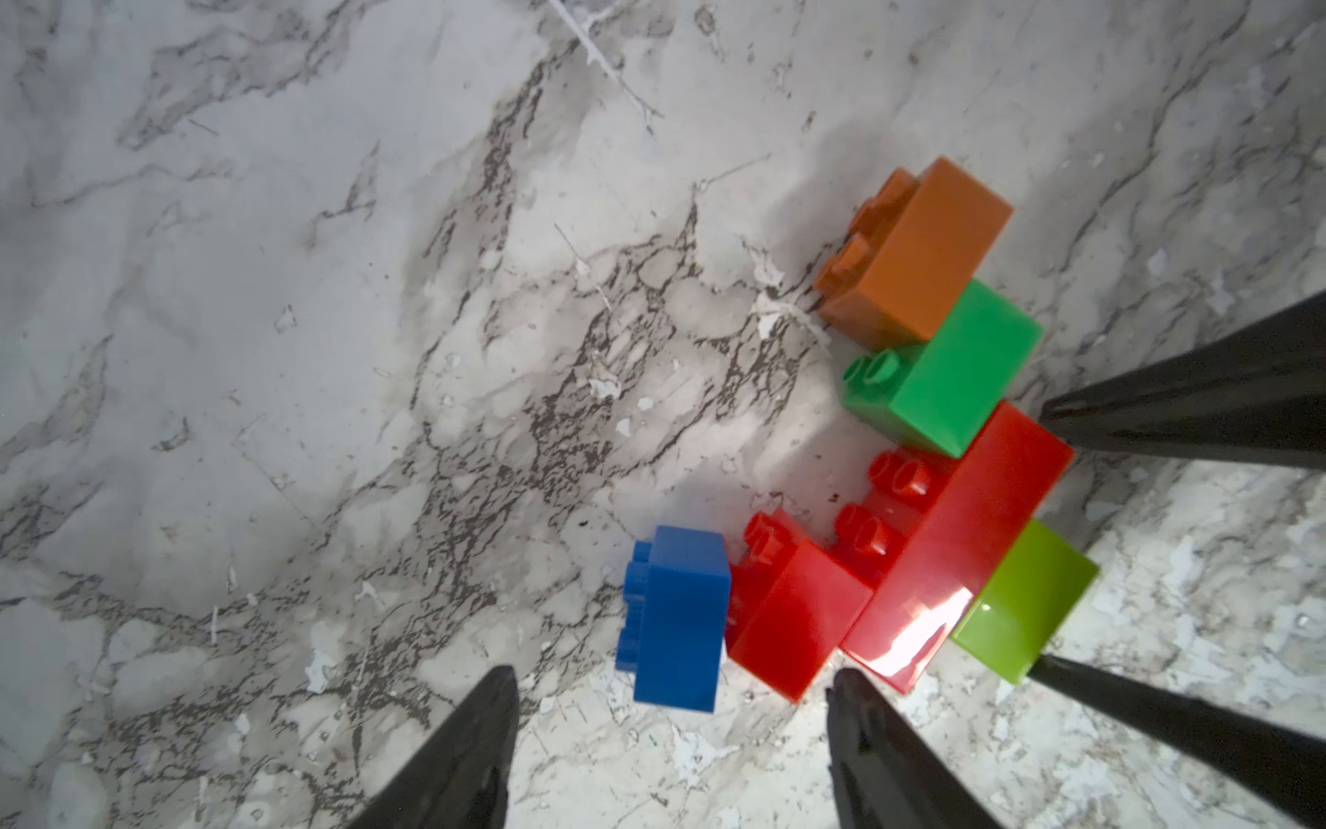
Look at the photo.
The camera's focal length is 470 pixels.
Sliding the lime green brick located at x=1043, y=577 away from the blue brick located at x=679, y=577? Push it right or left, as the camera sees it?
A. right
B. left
A
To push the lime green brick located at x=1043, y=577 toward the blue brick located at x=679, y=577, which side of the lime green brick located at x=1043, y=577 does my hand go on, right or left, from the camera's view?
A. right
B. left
A
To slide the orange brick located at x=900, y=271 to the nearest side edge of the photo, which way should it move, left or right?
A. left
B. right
B
